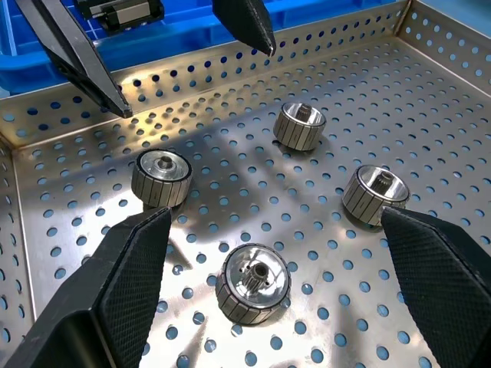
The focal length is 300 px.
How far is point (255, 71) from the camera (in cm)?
28.7
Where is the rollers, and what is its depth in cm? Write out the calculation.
Position in the image: (253, 284)
Opposite edges: (225, 315), (276, 252)
Span in the image = sqrt((276 - 225)^2 + (315 - 252)^2) = 81 px
Real span ≈ 4.2 cm
Depth = focal length * real span / span in the image = 300 * 4.2 / 81 = 15.6 cm
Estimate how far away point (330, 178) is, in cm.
22.0
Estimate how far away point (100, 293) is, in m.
0.058
